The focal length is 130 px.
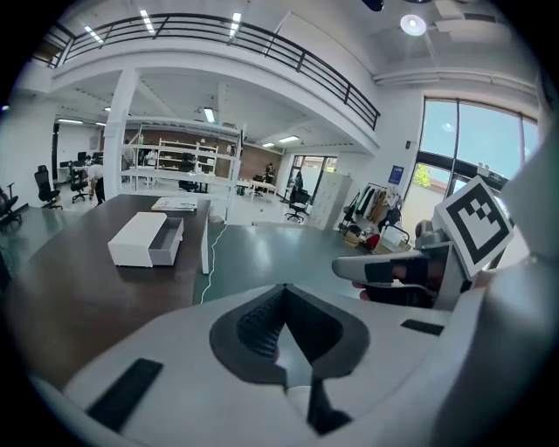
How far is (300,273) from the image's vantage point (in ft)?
5.597

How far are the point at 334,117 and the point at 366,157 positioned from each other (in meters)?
1.807

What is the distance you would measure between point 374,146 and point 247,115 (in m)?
3.807

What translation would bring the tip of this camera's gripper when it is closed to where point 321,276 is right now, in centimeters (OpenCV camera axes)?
(56.5, 76.0, 163.8)

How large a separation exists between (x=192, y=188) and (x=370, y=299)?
4.687m

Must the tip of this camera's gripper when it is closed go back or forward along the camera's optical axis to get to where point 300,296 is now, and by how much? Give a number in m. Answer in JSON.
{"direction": "back", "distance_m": 0.024}

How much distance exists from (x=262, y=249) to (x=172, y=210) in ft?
4.857

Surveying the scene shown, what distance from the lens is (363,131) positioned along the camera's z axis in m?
2.592

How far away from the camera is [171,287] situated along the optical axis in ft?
0.928

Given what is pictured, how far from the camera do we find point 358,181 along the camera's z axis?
354.8 centimetres

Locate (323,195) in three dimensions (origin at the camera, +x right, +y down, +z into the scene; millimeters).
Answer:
(1376, -804, 4173)

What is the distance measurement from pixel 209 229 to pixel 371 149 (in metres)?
4.375

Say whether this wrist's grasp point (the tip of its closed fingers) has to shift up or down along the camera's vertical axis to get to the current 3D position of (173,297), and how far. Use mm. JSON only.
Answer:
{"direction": "down", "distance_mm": 154}

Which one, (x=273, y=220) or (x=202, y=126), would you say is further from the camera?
(x=273, y=220)

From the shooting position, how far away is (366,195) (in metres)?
2.980

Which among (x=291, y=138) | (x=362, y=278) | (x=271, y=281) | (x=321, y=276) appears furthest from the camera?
(x=291, y=138)

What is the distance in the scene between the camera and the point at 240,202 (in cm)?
439.0

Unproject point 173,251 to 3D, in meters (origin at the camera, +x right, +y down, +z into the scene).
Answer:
(-0.359, 0.105, 0.358)

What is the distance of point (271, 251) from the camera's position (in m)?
2.010

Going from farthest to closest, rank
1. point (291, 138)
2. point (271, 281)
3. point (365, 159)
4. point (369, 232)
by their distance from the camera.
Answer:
point (291, 138) > point (365, 159) > point (369, 232) > point (271, 281)

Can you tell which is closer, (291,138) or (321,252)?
(321,252)

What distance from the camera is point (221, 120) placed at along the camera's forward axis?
3548 millimetres

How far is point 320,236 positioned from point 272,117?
11.743 feet

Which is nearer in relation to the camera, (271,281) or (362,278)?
(362,278)

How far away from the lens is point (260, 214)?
3.905 metres

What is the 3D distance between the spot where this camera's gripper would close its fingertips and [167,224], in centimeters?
65.3

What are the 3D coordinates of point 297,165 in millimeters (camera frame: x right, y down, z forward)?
(738, -2553, 5909)
